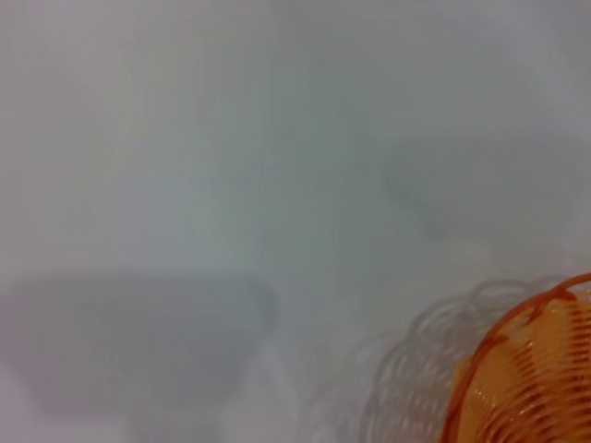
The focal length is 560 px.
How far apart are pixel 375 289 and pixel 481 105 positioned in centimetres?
11.8

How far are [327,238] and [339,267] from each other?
0.014m

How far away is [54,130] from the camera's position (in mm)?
245

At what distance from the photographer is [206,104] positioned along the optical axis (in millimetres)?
265

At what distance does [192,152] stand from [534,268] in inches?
6.43

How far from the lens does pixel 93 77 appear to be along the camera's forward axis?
25.9cm

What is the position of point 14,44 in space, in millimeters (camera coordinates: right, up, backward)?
(-124, 81, -257)

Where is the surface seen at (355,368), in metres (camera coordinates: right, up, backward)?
(0.027, -0.059, -0.228)

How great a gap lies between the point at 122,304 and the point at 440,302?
0.133 metres

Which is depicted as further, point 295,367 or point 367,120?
point 367,120

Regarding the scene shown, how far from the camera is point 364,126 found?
274 millimetres

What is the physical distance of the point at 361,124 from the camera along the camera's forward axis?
0.275 m

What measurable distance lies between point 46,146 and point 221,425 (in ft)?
0.449

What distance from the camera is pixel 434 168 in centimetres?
26.9

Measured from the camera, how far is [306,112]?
0.895 feet

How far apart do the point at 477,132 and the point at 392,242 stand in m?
0.078

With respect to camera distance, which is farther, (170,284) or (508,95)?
(508,95)

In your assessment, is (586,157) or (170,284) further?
(586,157)

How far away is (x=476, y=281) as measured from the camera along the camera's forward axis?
0.823 feet

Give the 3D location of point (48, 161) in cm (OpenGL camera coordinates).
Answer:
(-10.1, 2.7, -23.8)

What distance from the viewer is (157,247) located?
233 mm
